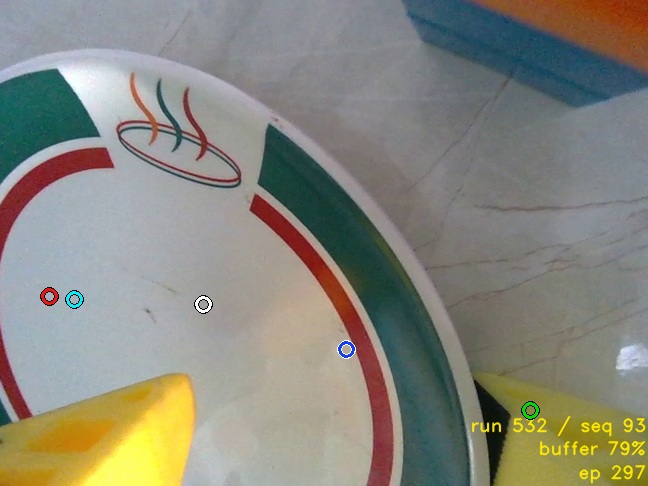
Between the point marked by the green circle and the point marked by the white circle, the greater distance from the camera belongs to the point marked by the white circle.
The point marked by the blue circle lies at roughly 3.4 inches from the camera.
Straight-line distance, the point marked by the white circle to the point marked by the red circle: 2.1 inches.
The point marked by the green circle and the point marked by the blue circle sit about 1.4 inches from each other.
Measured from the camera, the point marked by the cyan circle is 4.5 inches away.
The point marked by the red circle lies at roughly 4.6 inches from the camera.
